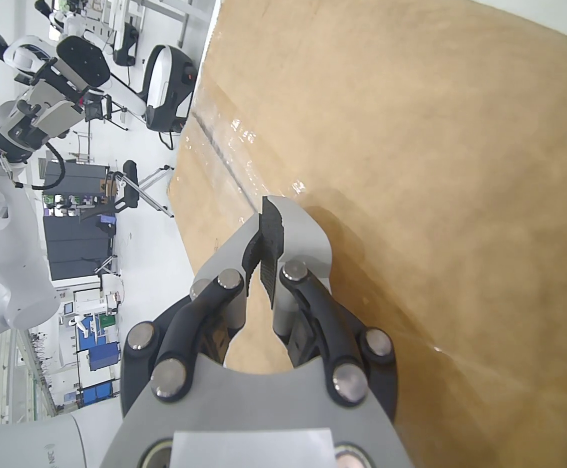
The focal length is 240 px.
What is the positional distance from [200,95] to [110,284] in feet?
18.86

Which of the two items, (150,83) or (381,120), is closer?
(381,120)

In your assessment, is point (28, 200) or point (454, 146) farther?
point (28, 200)

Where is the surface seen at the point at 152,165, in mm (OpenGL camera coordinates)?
(-1612, 830, -2736)

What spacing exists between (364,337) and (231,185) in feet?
0.43

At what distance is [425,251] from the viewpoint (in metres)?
0.08

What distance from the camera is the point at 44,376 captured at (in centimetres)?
475.9

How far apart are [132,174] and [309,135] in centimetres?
224.6

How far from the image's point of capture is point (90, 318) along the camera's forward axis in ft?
14.18

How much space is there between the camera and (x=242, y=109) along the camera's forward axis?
0.15 metres

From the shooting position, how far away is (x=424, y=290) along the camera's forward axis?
8.0 cm

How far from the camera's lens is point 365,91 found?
0.09 m

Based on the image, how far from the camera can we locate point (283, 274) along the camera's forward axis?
8.7 centimetres

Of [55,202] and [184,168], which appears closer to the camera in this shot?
[184,168]

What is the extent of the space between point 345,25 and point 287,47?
37 mm

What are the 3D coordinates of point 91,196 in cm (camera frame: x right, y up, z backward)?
(-353.9, 67.0, -404.4)

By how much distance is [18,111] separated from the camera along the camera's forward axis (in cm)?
19.6

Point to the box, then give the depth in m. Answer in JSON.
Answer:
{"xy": [378, 109], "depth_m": 0.085}
